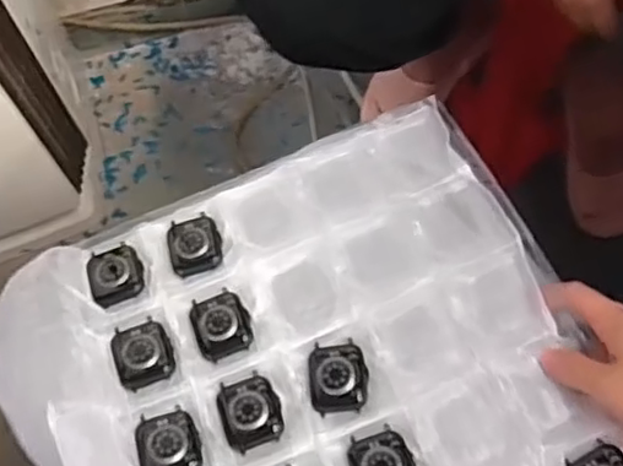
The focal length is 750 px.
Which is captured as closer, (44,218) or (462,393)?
(462,393)

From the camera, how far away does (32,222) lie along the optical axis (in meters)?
1.02

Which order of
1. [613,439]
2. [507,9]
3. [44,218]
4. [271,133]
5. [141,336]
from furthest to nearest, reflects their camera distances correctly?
1. [271,133]
2. [44,218]
3. [507,9]
4. [141,336]
5. [613,439]

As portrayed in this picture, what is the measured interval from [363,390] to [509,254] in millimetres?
132

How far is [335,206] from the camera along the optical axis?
0.55 metres

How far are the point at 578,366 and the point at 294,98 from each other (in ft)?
2.54

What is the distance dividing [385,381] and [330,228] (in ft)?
0.38

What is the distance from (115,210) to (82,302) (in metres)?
0.58

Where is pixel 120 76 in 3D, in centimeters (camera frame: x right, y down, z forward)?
(-29.4, -24.1, 116.2)

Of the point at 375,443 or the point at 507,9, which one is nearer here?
the point at 375,443

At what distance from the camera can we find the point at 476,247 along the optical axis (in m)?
0.52

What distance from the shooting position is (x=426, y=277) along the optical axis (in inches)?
20.30

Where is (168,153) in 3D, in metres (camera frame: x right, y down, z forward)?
(-0.209, -0.116, 1.104)

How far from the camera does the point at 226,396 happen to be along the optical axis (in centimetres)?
49.2

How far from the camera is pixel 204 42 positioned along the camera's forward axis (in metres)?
1.19

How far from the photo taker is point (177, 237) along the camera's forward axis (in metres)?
0.55

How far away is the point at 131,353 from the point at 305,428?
4.88 inches

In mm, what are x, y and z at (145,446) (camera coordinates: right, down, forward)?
(-101, 131, 469)

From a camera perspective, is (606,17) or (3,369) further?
(606,17)

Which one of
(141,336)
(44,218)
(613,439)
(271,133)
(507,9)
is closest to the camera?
(613,439)

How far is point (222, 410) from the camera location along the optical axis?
1.600ft

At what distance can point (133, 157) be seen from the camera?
1111 mm

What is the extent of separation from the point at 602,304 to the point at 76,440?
328 mm
